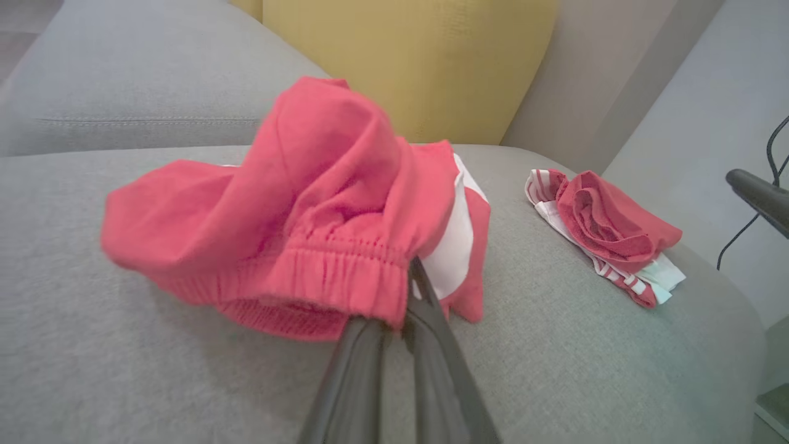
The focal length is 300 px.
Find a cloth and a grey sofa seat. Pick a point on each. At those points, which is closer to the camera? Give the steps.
Cloth: pixel (617, 230), depth ≈ 29.8 cm
Grey sofa seat: pixel (132, 369), depth ≈ 12.9 cm
Comparison: 12.9 < 29.8
Answer: grey sofa seat
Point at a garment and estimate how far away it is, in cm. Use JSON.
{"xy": [313, 248], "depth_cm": 7.9}
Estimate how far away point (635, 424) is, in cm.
18.7
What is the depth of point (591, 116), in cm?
62.9
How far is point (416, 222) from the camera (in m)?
0.089
